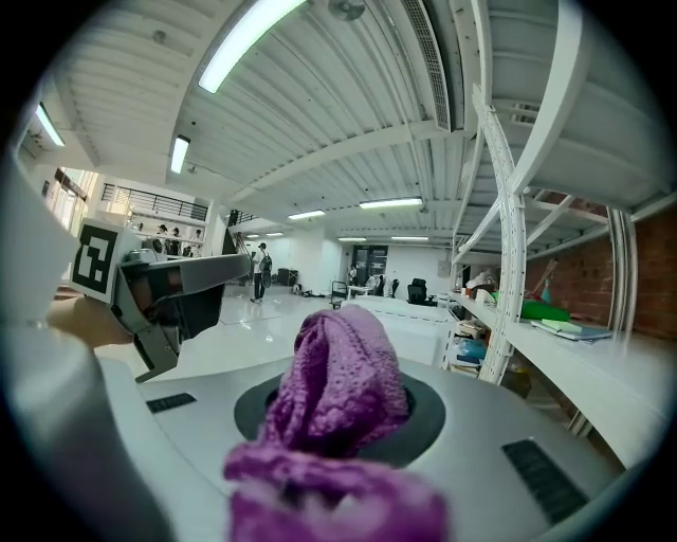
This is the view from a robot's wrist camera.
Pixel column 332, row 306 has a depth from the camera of 4.89 m.
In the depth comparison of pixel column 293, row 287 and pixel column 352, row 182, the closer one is pixel column 352, row 182.
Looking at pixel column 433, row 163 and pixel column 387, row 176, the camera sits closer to pixel column 433, row 163.
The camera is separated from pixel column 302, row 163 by 2.25 m.
